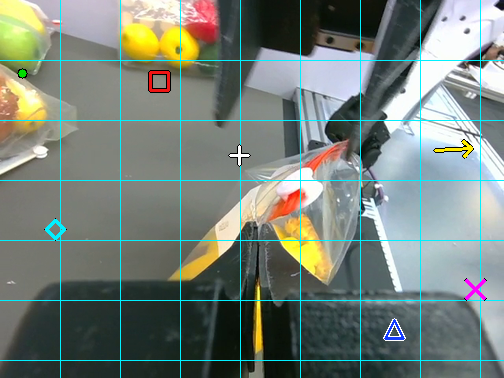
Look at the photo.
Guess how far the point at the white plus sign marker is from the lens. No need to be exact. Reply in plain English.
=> It's roughly 535 millimetres from the lens.
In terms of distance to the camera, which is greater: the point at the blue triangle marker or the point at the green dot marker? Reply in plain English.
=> The point at the green dot marker lies farther out.
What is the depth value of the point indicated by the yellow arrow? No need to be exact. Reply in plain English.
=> Maybe 833 millimetres.
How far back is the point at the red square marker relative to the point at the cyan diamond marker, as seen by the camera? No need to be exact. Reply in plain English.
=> Something like 260 millimetres.
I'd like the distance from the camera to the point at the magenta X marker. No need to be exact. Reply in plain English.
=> 480 millimetres.
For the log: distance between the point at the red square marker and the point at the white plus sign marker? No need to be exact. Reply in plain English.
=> Somewhere around 240 millimetres.
